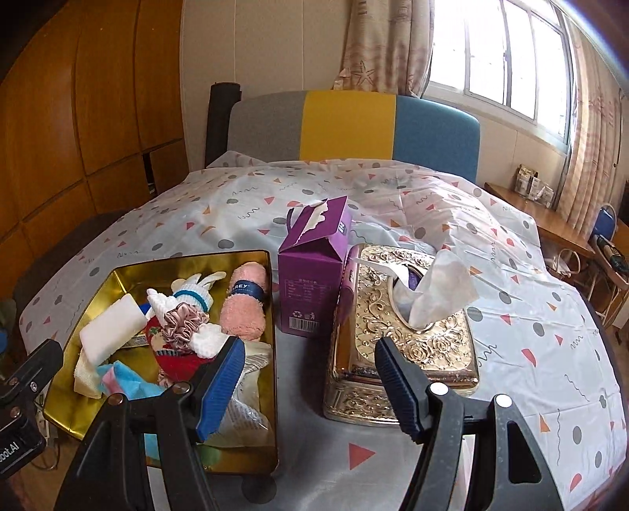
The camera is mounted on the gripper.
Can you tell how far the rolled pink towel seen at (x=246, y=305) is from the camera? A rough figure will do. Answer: Maybe 0.26 m.
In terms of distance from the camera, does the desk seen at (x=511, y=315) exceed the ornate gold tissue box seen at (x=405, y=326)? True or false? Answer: True
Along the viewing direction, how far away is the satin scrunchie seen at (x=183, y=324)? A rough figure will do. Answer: Maybe 0.19 m.
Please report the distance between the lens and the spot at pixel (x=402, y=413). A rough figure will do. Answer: 0.07 m.
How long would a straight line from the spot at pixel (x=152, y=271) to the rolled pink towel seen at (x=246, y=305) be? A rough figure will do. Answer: About 0.20 m, straight-line.
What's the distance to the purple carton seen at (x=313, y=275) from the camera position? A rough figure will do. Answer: Roughly 0.22 m.
